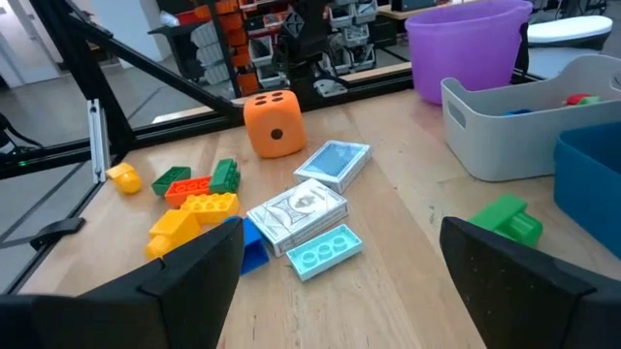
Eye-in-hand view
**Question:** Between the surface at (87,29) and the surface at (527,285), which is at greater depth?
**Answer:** surface at (87,29)

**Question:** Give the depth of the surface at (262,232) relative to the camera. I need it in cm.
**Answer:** 31.0

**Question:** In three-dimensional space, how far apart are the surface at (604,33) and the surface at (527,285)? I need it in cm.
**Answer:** 219.4

